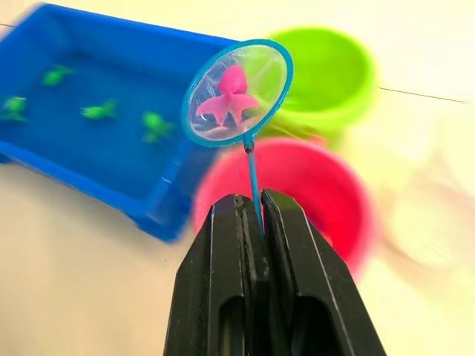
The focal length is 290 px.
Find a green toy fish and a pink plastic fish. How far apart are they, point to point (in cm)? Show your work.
Green toy fish: at (94, 113), depth ≈ 34.1 cm
Pink plastic fish: at (234, 101), depth ≈ 17.1 cm
Offset across the image ≈ 17.0 cm
Depth offset = 34.1 - 17.1 = 17.0 cm
Distance = √(offset across the image² + depth offset²) = √(17.0² + 17.0²) = 24.0 cm
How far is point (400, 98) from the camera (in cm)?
32.6
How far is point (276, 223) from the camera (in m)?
0.071
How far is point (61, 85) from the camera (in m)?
0.376
